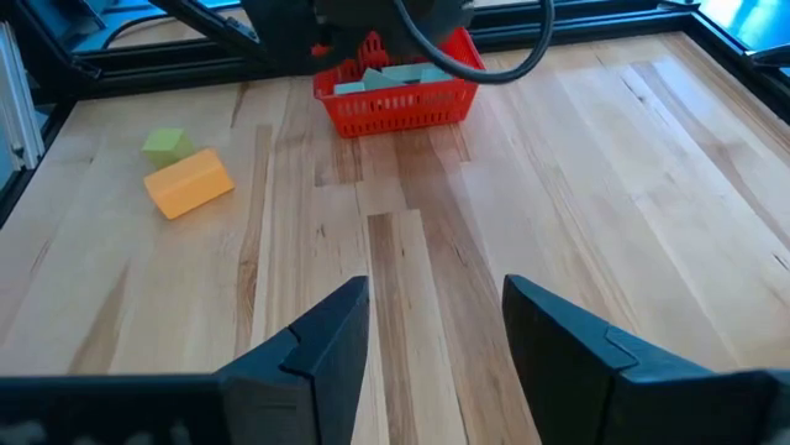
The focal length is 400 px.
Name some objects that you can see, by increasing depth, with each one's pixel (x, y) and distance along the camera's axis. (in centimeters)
1. orange block: [179, 188]; 32.7 cm
2. light green block: [164, 147]; 35.5 cm
3. red plastic basket: [447, 101]; 37.4 cm
4. light green block: [346, 88]; 39.3 cm
5. light green block: [432, 74]; 40.7 cm
6. light green block: [373, 79]; 40.9 cm
7. light green block: [409, 73]; 42.5 cm

